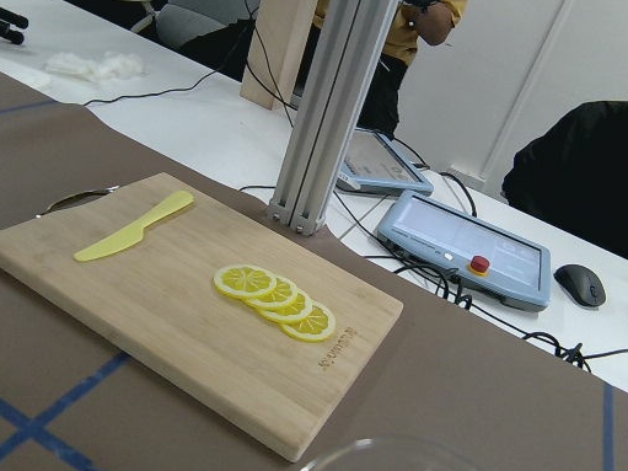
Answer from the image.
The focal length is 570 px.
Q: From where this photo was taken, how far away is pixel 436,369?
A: 21.8 inches
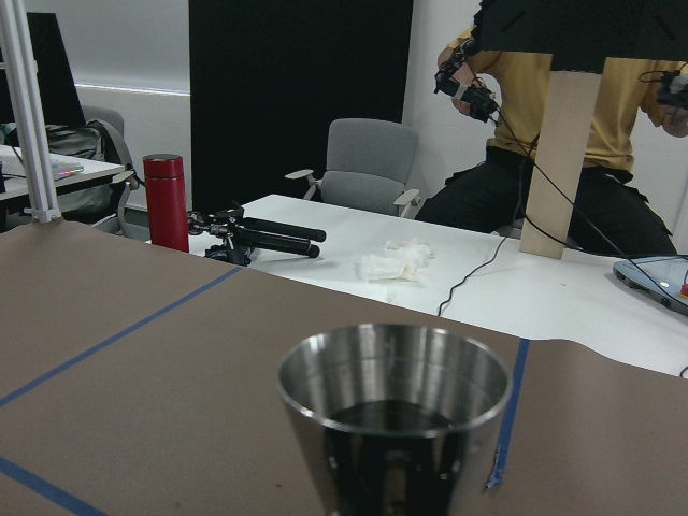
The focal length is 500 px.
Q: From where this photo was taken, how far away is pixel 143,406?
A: 17.4 inches
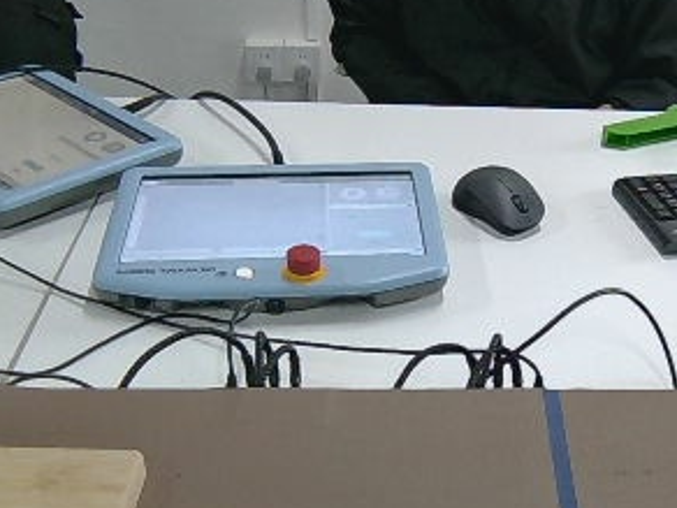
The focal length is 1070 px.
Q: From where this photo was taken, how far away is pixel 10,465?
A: 23.1 inches
